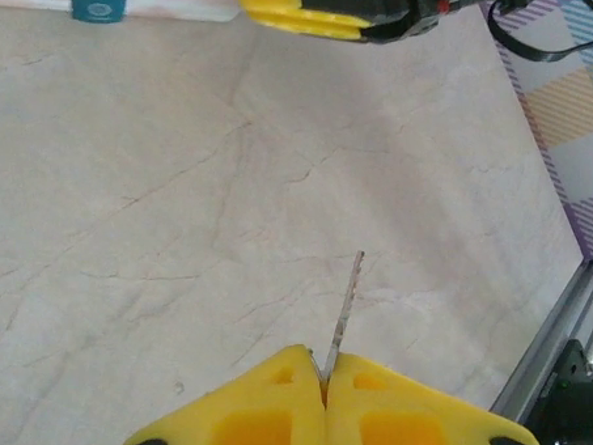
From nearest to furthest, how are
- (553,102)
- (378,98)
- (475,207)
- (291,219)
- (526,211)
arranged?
(291,219) < (378,98) < (475,207) < (526,211) < (553,102)

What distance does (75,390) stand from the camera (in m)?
0.223

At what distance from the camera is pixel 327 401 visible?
2.95 inches

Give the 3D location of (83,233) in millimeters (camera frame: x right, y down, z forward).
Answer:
(-97, 5, 240)

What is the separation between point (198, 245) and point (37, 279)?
81 millimetres

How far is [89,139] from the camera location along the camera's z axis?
0.253 m

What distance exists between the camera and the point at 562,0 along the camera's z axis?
65.5 centimetres

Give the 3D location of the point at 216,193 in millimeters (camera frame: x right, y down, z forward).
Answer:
(-45, -17, 297)

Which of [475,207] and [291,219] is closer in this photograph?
[291,219]

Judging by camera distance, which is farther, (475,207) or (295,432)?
(475,207)

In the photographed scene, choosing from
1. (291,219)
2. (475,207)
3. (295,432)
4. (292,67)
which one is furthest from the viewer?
(475,207)

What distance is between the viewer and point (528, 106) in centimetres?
72.6

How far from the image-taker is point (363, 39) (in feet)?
0.890

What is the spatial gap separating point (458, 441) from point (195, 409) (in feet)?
0.117

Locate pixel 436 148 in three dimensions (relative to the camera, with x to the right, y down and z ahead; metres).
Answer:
(0.134, -0.071, 0.481)

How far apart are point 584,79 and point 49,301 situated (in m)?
0.706

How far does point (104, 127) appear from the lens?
25.9 centimetres

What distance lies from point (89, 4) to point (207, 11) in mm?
93

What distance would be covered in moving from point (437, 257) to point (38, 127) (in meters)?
0.318

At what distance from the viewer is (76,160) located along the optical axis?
0.808 ft

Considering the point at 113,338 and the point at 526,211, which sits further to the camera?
the point at 526,211

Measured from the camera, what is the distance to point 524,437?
0.212ft

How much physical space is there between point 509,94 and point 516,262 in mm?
243
